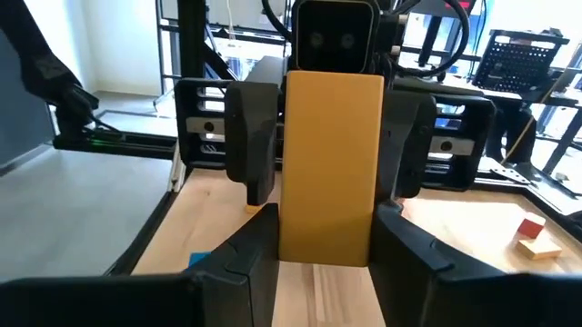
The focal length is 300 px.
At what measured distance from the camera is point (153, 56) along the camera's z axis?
3.213 m

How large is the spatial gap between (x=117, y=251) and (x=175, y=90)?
1583 millimetres

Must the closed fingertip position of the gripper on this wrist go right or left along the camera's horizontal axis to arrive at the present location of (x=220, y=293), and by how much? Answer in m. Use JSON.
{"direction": "left", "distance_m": 0.022}

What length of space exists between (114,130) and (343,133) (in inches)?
26.58

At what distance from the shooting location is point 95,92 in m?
3.329

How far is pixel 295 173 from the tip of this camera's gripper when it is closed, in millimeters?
24

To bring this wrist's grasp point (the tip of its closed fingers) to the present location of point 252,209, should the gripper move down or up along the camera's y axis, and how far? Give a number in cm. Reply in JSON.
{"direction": "down", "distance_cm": 5.7}

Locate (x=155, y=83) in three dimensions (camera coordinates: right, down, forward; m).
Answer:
(-1.618, -0.922, 3.354)

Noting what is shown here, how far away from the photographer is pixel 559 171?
2.883 m

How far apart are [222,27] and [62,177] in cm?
191.7

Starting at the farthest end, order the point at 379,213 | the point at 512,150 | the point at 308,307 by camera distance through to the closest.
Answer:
the point at 512,150 > the point at 308,307 > the point at 379,213

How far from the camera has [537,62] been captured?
6.506 feet

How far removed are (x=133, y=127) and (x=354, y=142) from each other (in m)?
2.980

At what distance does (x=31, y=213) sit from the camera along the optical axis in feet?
5.239

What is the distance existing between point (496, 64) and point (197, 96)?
2376mm

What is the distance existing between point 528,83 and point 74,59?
4.003m

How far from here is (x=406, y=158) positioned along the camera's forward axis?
16.0 cm

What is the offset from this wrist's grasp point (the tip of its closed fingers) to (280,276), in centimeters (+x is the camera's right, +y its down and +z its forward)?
(-3.2, 12.9, 27.5)

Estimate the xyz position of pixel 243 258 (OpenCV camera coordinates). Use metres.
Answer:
(-0.012, 0.021, 0.065)

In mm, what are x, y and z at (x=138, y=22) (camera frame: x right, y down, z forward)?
(-1643, -1471, 3041)

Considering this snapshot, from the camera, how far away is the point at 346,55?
179 mm

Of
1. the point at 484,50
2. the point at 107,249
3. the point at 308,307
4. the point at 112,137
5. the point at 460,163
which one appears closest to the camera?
the point at 460,163

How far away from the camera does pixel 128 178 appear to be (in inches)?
78.46

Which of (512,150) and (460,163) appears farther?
(512,150)

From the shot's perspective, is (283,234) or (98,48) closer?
(283,234)

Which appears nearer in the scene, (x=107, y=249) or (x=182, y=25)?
(x=182, y=25)

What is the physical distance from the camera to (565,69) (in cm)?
203.5
